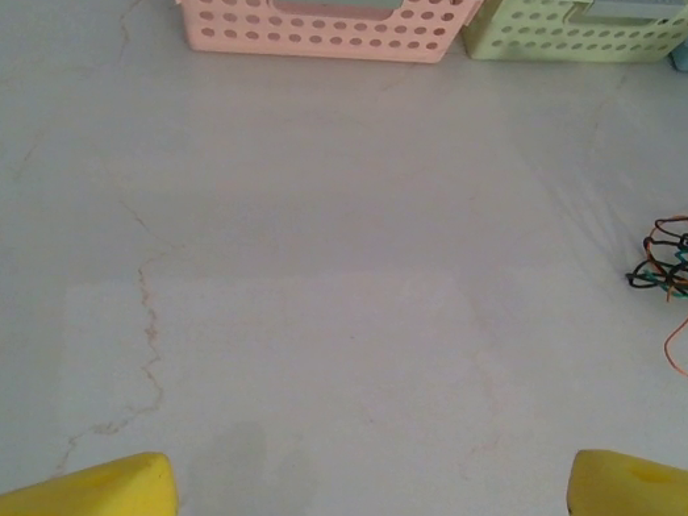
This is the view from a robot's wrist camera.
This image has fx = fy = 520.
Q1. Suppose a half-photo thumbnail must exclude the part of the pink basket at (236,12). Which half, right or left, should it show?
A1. right

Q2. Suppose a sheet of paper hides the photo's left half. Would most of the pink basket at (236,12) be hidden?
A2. yes

